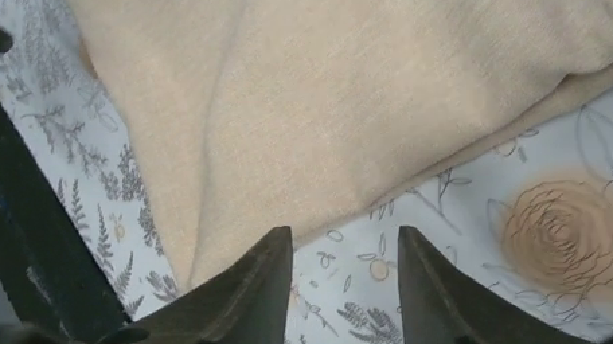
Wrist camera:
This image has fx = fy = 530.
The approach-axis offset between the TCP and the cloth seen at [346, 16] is one hundred one millimetres.
